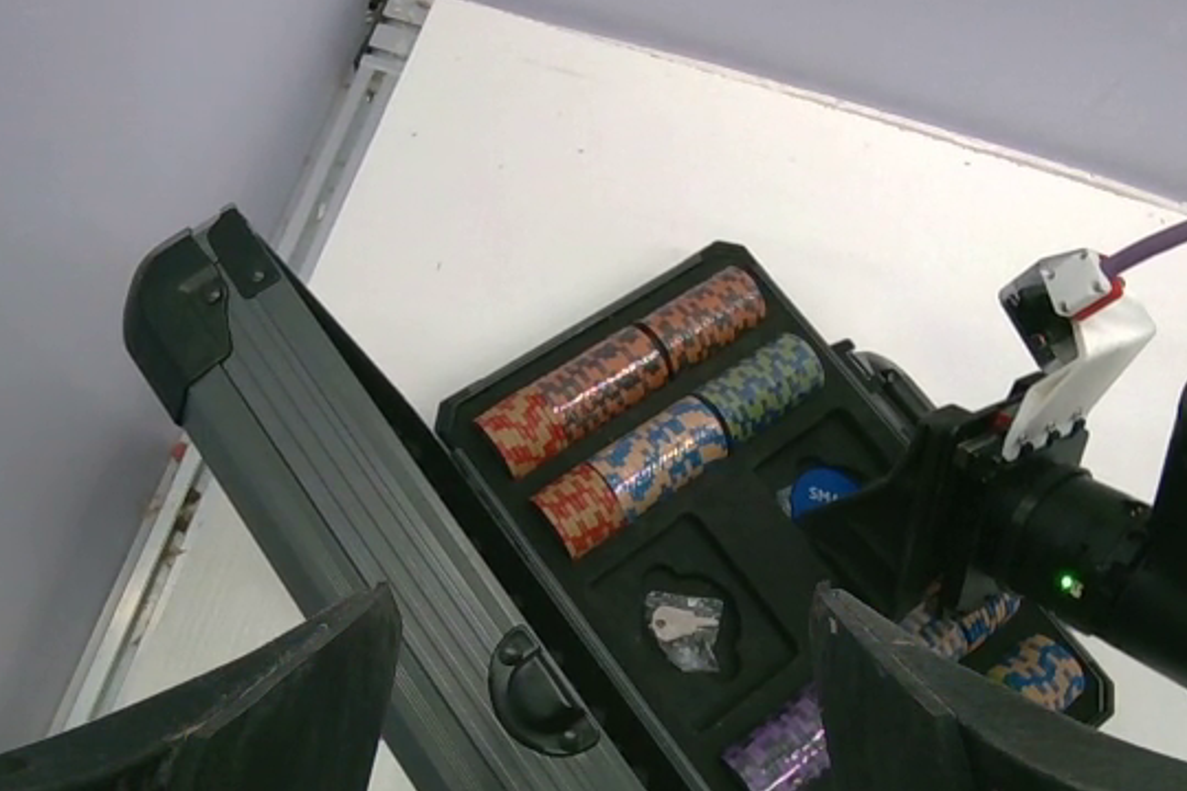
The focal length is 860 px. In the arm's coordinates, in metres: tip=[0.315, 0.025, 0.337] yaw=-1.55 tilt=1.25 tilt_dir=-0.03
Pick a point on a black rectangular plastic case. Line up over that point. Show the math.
Black rectangular plastic case: pixel (561, 754)
Spot straight below the gripper: (576, 673)
Error right in the picture ≈ -0.002 m
Error up in the picture ≈ -0.019 m
Picture right, in the arm's axes = (cos(yaw), sin(yaw)) = (cos(-1.55), sin(-1.55)) = (0.021, -1.000)
Picture up, in the arm's axes = (-sin(yaw), cos(yaw)) = (1.000, 0.021)
Move = error right × picture right + error up × picture up = -0.002 × (0.021, -1.000) + (-0.019) × (1.000, 0.021) = (-0.019, 0.002) m
Goal = tip + move = (0.315, 0.025) + (-0.019, 0.002) = (0.296, 0.027) m
Distance to move = √((-0.019)² + 0.002²) = 0.019 m
Lined up before the move (within 0.02 m)? 0.019 < 0.02, so yes
